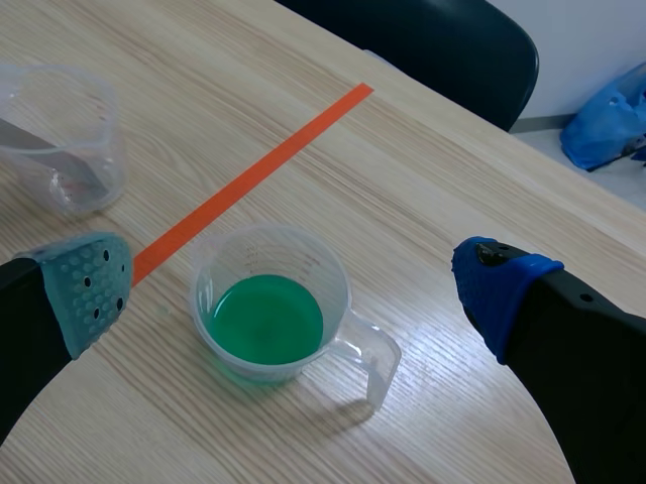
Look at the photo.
depth of the point at (312, 62)
(1) 932 mm
(2) 1725 mm
(3) 272 mm
(4) 503 mm
(4)
Which one is farther, camera-wise: the point at (514, 49) or the point at (210, 237)?
(1) the point at (514, 49)
(2) the point at (210, 237)
(1)
Compare the depth of the point at (256, 330) and the point at (134, 138); which is closer to the camera?
(1) the point at (256, 330)
(2) the point at (134, 138)
(1)
Find the depth of the point at (263, 414).
(1) 269 mm
(2) 58 mm
(3) 125 mm
(1)
What's the spatial distance between the point at (142, 133) and the point at (210, 237)?
(1) 141 mm
(2) 70 mm
(1)
Straight-line distance, the point at (256, 330) to the point at (134, 138)?
(1) 235 mm
(2) 122 mm
(1)
What's the z-distance of the point at (142, 133) from the camera?
(1) 387 mm
(2) 838 mm
(1)
